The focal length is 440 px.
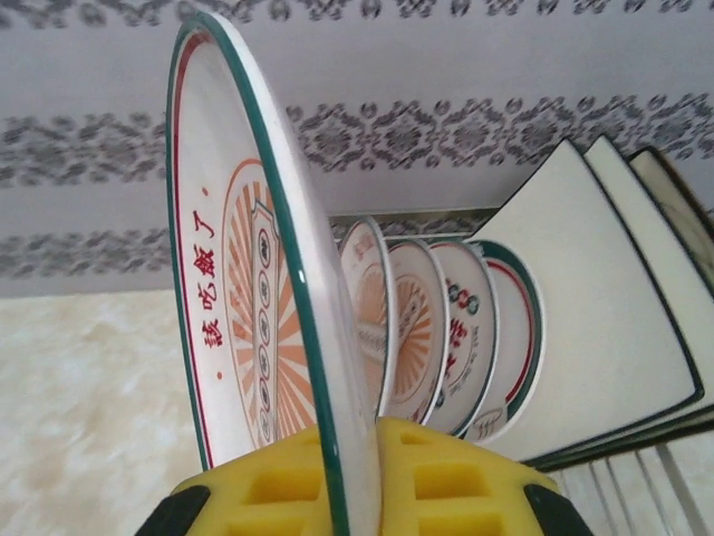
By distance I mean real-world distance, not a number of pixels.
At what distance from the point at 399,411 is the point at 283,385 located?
0.23m

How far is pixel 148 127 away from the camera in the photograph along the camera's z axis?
1.138 ft

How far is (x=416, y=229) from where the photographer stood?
0.47 metres

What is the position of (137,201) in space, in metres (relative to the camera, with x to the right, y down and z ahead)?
(-0.206, -0.067, 0.410)

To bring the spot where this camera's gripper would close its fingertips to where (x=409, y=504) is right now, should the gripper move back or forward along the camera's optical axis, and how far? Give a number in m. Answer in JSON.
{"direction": "back", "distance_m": 0.034}

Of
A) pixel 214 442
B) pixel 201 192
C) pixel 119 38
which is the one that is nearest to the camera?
pixel 201 192

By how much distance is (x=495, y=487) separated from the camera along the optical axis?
63mm

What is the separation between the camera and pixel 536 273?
35.2 cm

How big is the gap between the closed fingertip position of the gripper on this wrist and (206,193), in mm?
127

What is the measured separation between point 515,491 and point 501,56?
32.8cm

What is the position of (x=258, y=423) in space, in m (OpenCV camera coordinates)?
(-0.042, 0.064, 0.186)

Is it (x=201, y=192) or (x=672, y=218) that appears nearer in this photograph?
(x=201, y=192)

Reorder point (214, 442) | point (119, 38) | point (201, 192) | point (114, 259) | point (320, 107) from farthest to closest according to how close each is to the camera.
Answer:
point (114, 259), point (320, 107), point (119, 38), point (214, 442), point (201, 192)

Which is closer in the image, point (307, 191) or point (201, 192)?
point (307, 191)

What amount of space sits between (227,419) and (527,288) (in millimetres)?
237

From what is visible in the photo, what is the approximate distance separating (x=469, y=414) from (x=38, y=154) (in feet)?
1.34

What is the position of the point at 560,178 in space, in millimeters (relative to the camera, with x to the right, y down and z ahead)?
(162, -75, 347)

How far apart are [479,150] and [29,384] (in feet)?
1.68

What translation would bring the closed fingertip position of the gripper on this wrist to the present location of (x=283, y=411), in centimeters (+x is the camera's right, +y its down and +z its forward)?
(-2.7, 1.4, 6.2)

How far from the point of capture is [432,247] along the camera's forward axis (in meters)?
0.40

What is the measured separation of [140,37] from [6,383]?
393 mm

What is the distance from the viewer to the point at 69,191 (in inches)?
15.52

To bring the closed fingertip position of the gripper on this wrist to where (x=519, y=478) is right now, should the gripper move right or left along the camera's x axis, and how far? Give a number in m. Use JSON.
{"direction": "right", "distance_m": 0.024}

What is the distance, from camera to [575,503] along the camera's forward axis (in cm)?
39.5

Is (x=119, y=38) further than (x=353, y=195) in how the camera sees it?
No

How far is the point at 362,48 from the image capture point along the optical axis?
307 mm

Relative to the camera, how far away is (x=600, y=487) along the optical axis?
40.2 cm
